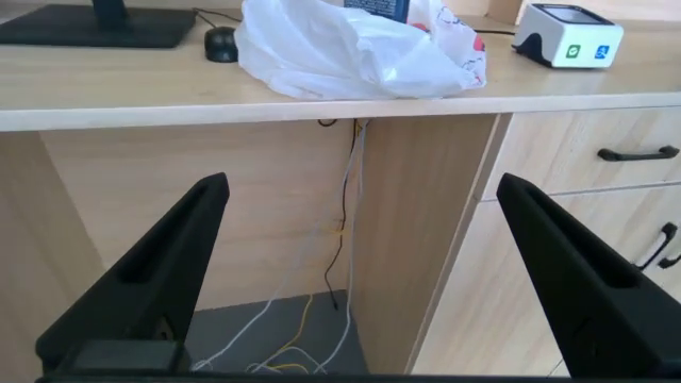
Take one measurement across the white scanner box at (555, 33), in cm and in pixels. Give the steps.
Actual size ≈ 13.9 cm
Edge pixels: (522, 20), (614, 56)
Size in the image = √((614 - 522)² + (56 - 20)²) = 99 px
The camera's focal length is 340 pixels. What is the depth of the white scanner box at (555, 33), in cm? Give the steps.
Distance from the camera = focal length · actual size / size in the image = 340 · 13.9 / 99 = 47.7 cm
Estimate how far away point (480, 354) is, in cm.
78.1
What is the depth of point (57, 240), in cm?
78.2
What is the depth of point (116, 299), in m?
0.074
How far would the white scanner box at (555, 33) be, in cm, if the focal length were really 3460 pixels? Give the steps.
Distance from the camera = focal length · actual size / size in the image = 3460 · 13.9 / 99 = 485.8 cm
